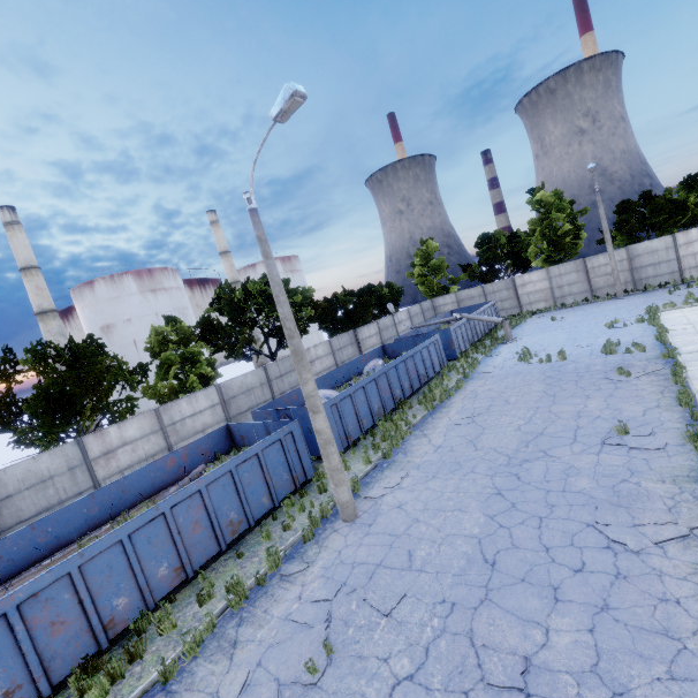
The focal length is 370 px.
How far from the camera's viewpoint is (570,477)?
904 centimetres

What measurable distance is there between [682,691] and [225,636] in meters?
7.33

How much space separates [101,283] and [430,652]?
50.6 metres

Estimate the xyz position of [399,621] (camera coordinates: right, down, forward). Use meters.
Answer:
(0.89, 4.82, 6.59)

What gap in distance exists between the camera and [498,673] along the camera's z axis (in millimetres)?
5242

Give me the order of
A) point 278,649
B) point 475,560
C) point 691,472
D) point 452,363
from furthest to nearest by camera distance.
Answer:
point 452,363
point 691,472
point 475,560
point 278,649

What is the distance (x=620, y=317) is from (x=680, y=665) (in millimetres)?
23141

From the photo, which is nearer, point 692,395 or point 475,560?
point 475,560

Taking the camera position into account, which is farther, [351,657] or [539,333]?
[539,333]

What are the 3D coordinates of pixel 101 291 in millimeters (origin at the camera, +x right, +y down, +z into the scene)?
(-29425, -6803, 44178)

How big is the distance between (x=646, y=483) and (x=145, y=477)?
47.4 feet

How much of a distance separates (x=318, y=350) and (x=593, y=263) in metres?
24.3

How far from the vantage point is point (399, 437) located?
14.2m

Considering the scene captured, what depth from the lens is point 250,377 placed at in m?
20.0

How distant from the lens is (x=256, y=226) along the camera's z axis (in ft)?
30.2

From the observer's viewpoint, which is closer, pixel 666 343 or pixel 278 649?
pixel 278 649

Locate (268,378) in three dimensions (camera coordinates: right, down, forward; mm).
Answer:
(-4508, 1650, 20853)

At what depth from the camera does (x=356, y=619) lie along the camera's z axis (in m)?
6.84

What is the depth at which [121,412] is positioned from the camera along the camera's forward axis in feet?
55.0

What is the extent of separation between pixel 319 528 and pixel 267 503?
215 centimetres

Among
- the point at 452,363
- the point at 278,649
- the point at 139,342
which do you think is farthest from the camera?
the point at 139,342

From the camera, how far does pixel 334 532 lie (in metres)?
9.77

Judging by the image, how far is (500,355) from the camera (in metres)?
22.6
